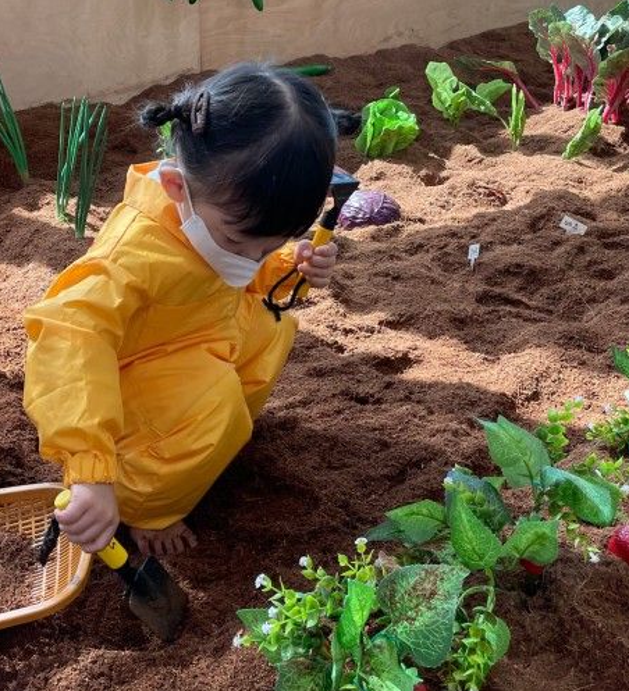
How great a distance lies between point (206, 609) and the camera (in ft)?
5.52

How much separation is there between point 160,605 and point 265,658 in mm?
214

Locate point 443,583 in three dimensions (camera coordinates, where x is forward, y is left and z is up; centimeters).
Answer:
(132, -18, -33)

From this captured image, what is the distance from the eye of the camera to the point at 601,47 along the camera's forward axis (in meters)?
4.05

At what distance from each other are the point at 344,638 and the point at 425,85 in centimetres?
384

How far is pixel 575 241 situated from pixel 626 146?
3.17 ft

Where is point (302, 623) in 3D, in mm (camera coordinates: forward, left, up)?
(1329, 18, -395)

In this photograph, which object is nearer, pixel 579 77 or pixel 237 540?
pixel 237 540

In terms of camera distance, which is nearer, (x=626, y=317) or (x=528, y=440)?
(x=528, y=440)

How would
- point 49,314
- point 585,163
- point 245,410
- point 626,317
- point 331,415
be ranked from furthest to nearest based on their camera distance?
point 585,163
point 626,317
point 331,415
point 245,410
point 49,314

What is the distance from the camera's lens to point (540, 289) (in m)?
2.88

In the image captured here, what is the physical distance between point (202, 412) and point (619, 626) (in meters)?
0.79

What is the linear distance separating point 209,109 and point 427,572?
2.58 feet

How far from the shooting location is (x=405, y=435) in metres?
2.13

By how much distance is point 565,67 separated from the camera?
421cm

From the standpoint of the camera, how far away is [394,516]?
153cm

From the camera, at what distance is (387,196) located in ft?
11.0

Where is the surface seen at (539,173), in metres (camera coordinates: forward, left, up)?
(3.64, -0.85, 0.66)

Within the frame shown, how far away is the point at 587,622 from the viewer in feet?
4.93

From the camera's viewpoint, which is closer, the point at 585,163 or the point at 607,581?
the point at 607,581

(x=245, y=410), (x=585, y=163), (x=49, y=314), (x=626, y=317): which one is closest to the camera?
(x=49, y=314)

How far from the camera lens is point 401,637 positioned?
50.7 inches

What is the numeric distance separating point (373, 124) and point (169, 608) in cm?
257
